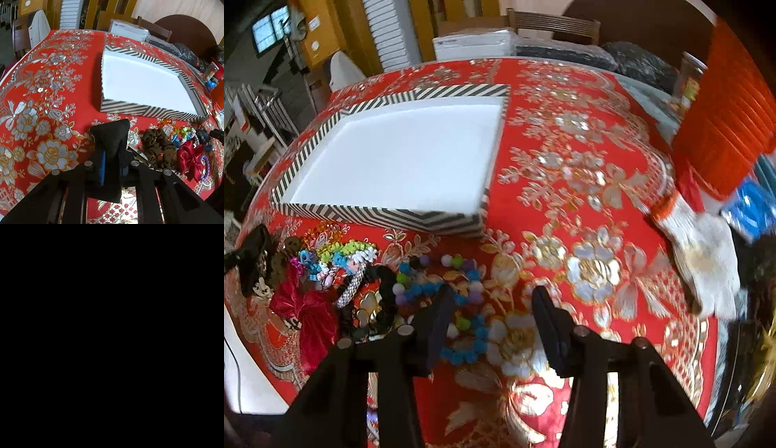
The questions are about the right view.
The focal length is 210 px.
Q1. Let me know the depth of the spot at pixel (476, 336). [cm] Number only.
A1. 13.3

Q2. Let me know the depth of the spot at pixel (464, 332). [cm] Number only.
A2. 13.7

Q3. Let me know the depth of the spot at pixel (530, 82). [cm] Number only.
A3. 32.5

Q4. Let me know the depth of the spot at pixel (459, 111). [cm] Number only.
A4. 26.8

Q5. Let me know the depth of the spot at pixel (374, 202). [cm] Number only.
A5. 19.8

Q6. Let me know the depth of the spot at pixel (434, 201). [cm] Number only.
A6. 19.0

